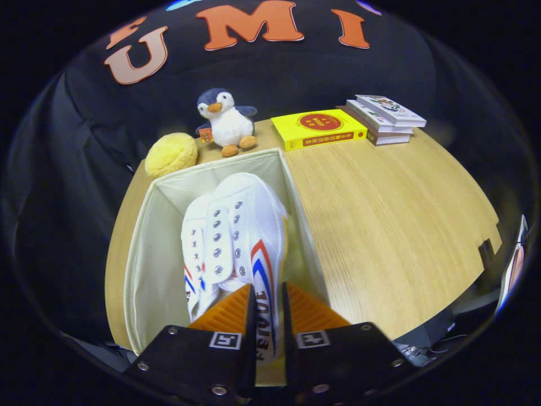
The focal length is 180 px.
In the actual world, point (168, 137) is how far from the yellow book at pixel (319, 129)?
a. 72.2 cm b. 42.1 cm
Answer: b
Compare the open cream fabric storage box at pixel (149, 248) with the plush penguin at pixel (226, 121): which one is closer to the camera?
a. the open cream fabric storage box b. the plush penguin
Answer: a
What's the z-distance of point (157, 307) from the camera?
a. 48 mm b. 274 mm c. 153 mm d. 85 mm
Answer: c
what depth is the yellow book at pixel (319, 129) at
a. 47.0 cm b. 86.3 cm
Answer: a
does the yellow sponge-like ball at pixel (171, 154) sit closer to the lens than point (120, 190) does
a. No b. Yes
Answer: b
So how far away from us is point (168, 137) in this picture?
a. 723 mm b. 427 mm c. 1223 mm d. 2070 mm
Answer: b
